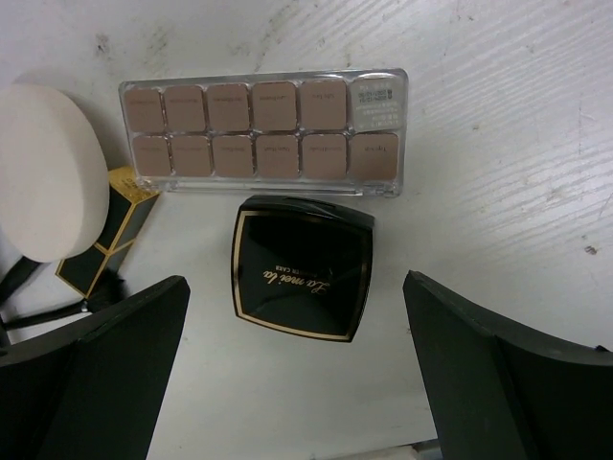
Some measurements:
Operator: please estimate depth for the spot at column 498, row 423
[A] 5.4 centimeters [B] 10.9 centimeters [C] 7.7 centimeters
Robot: C
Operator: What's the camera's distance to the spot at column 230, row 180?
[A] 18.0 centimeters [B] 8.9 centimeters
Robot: A
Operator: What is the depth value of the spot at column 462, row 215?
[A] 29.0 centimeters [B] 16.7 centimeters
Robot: B
